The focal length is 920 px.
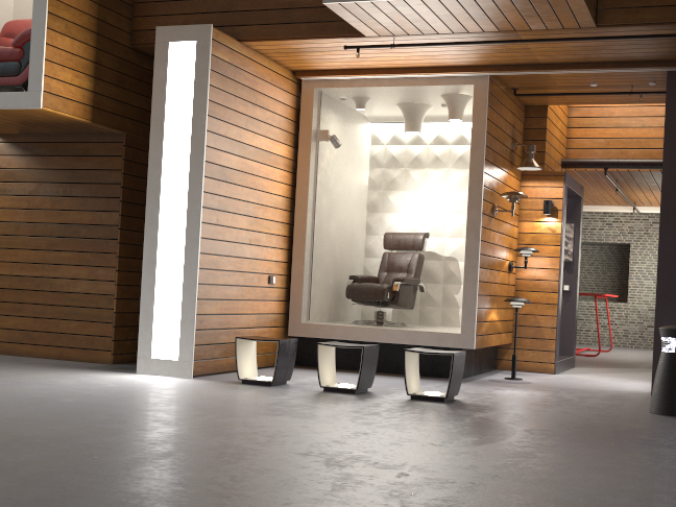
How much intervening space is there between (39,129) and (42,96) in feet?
4.17

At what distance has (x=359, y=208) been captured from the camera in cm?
1101

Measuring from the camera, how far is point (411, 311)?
35.9 ft

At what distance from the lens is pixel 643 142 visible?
448 inches

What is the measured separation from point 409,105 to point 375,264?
6.71 feet

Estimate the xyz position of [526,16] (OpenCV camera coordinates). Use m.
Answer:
(1.48, -1.87, 7.23)

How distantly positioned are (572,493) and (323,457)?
1.27m

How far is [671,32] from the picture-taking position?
7.36m

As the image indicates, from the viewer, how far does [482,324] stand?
917 centimetres

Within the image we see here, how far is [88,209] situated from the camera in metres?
9.23

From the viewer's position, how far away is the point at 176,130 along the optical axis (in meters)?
8.31

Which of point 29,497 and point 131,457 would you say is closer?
point 29,497

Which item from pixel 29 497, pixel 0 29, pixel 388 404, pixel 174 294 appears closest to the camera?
pixel 29 497

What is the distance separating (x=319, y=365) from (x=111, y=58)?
3599 millimetres

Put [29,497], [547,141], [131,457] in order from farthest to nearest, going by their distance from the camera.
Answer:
[547,141] → [131,457] → [29,497]

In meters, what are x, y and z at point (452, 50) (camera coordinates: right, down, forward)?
(1.04, -1.85, 8.42)

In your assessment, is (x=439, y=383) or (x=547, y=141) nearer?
(x=439, y=383)

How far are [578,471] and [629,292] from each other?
1374 centimetres

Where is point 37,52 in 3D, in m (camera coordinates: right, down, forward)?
(-2.52, -1.69, 8.09)

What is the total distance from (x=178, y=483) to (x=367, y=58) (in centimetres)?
588

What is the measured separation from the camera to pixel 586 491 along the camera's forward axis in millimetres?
4003

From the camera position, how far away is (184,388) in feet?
24.0

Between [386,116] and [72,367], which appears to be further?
[386,116]
